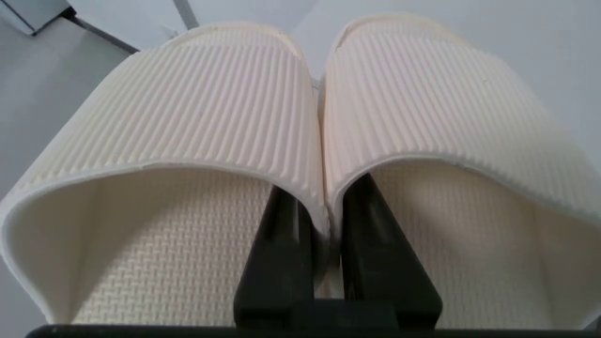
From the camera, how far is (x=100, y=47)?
1379 millimetres

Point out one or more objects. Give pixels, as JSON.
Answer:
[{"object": "slippers", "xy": [216, 103]}]

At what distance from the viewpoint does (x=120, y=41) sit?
4.137 feet
